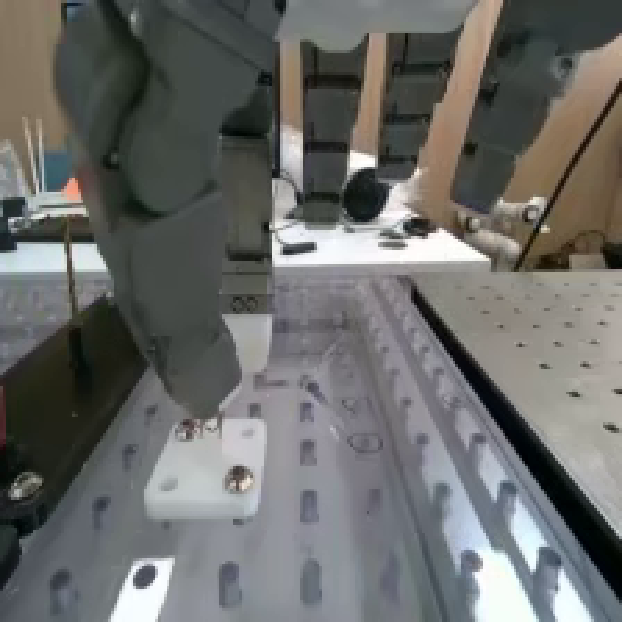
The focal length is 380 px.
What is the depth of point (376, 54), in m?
2.246
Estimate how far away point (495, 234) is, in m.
2.472
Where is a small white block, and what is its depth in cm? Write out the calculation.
Pixel: (187, 481)
Endpoints: (154, 470), (262, 470)
Span in the image = 262 - 154 = 108 px
True span: about 4.0 cm
Depth = focal length * true span / span in the image = 380 * 4.0 / 108 = 14.1 cm
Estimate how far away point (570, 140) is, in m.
2.571
